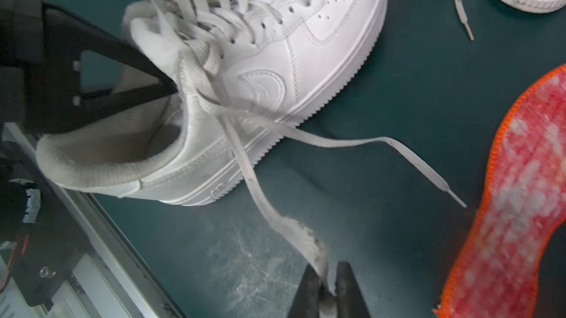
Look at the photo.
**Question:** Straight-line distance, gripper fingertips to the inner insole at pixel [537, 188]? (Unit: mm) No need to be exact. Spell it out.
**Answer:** one hundred eighty-six millimetres

